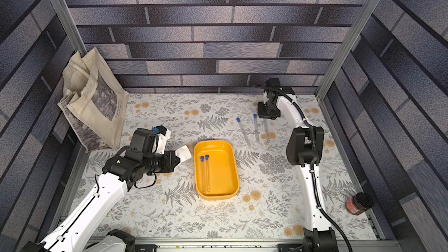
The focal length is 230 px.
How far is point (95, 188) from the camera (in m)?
0.503
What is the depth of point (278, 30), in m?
1.006
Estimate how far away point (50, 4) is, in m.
0.858
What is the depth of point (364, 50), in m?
0.941
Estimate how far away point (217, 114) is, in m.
1.144
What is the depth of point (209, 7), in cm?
92.9
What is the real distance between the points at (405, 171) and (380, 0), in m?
0.626
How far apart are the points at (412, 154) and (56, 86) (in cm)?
126.5
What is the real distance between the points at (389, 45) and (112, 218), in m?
1.176
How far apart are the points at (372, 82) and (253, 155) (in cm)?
54.4
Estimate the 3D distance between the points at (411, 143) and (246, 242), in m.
0.626
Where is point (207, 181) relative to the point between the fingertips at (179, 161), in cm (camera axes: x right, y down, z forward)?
10.1, 10.6, 12.0
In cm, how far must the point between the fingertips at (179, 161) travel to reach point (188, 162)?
19.0
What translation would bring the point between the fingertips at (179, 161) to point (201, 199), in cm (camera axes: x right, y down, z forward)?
7.7, 16.3, 8.1
